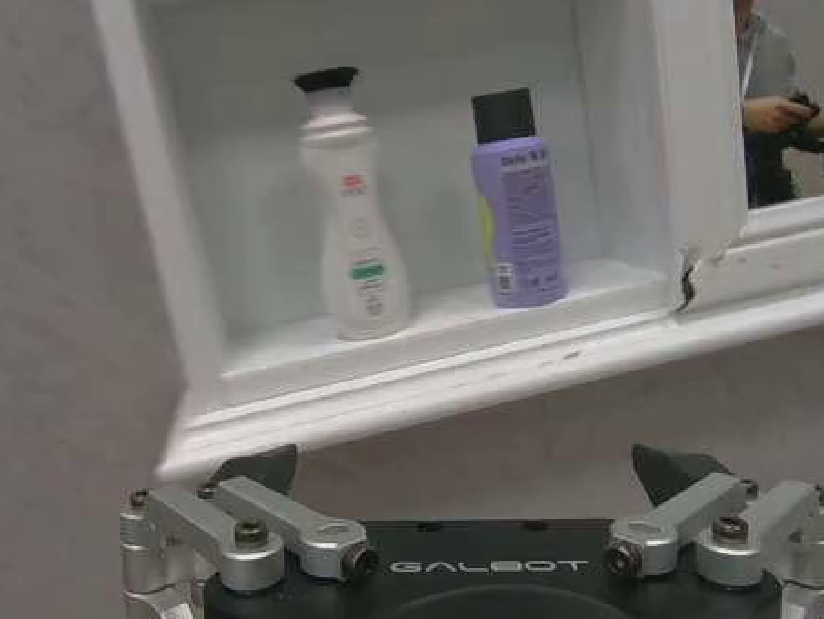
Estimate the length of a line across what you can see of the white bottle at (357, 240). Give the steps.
True size ≈ 14.6 cm
Edges: (331, 69), (373, 337)
Size in the image = √((373 - 331)² + (337 - 69)²) = 271 px
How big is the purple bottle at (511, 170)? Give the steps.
True size ≈ 12.0 cm
Edges: (500, 93), (531, 304)
Size in the image = √((531 - 500)² + (304 - 93)²) = 213 px
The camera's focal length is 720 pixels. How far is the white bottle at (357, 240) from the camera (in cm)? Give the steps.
Distance from the camera = focal length · true size / size in the image = 720 · 14.6 / 271 = 38.8 cm
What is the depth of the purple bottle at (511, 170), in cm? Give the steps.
Distance from the camera = focal length · true size / size in the image = 720 · 12.0 / 213 = 40.6 cm
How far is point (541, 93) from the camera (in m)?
0.486
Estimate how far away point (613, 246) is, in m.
0.493
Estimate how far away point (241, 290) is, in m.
0.467
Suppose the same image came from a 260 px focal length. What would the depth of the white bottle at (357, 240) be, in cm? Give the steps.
Distance from the camera = focal length · true size / size in the image = 260 · 14.6 / 271 = 14.0 cm
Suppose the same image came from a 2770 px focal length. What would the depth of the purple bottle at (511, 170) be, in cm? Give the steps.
Distance from the camera = focal length · true size / size in the image = 2770 · 12.0 / 213 = 156.1 cm
